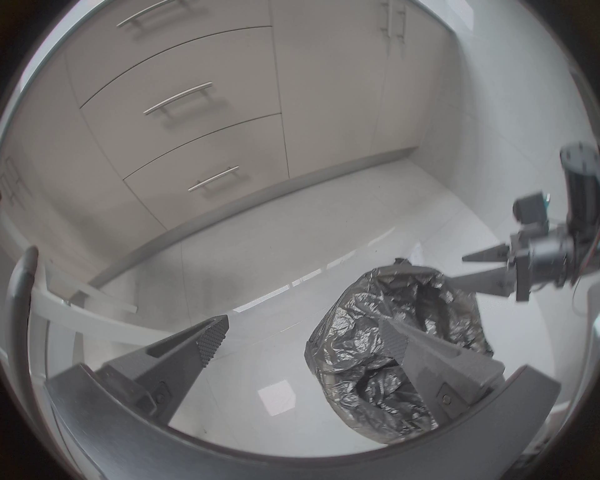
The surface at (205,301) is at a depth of 0.431 m.
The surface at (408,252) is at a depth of 0.484 m.
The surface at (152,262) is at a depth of 0.517 m.
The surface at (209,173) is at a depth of 0.401 m.
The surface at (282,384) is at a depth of 0.306 m.
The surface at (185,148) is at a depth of 0.316 m.
